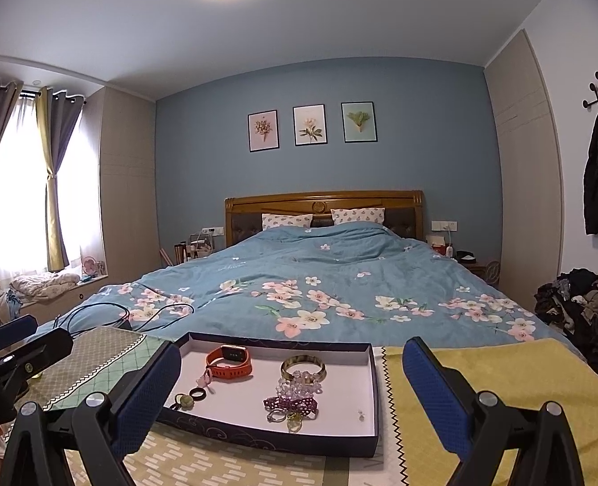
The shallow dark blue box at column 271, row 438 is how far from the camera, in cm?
20.3 cm
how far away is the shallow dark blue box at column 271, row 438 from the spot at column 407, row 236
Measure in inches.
87.6 in
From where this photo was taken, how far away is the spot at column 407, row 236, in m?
2.202 m
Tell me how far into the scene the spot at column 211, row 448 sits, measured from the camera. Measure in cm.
20.6 cm
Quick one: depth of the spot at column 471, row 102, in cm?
199.9 cm
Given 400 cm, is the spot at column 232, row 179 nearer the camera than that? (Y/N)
Y
